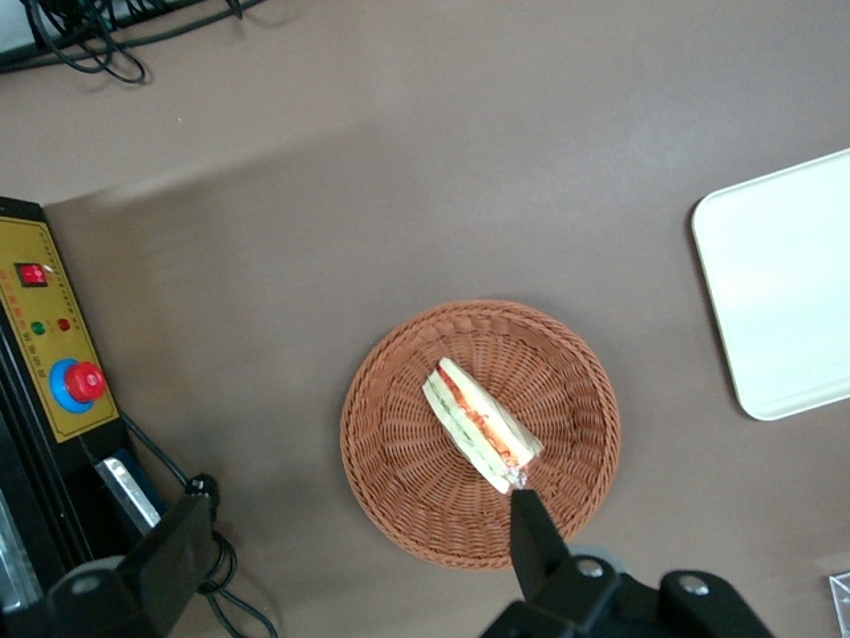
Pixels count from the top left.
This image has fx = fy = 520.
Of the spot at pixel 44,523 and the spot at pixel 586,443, the spot at pixel 586,443 is lower.
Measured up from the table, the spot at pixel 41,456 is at 14.1 centimeters.
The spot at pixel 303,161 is 0.0 centimeters above the table.
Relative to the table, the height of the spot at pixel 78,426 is 8.5 centimeters.
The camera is 58.0 centimeters above the table.
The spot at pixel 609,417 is 5.6 centimeters above the table.
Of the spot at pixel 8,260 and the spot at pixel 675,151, the spot at pixel 8,260 is higher.
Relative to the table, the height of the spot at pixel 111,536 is 10.1 centimeters.
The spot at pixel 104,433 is 5.0 centimeters above the table.
